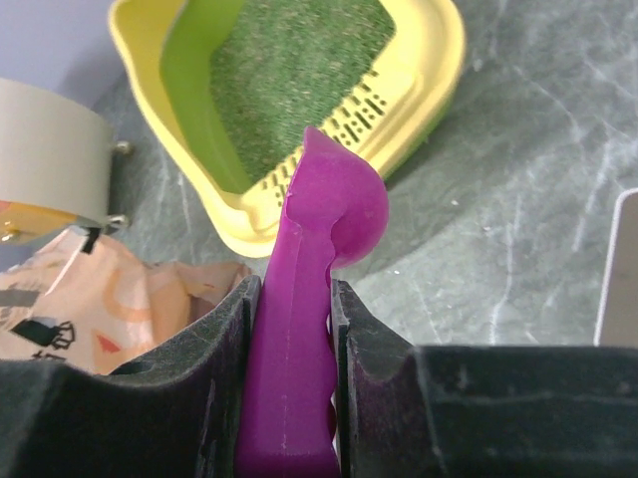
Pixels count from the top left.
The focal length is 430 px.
Checking the point at column 269, row 117 against the point at column 342, row 183, the farther from the camera turns out to be the point at column 269, row 117.
Between the point at column 617, row 65 and the point at column 48, row 116, the one more in the foreground is the point at column 617, row 65.
The point at column 48, row 116 and the point at column 258, row 453 are 63.0 cm apart.
Measured from the camera, the point at column 258, row 453 is 9.3 cm away.
The Euclidean distance from the point at column 292, row 448 to the point at column 617, row 65 measures 35.7 cm.
Given the point at column 292, row 448 and the point at column 226, row 279, the farther one from the lens is the point at column 226, row 279.
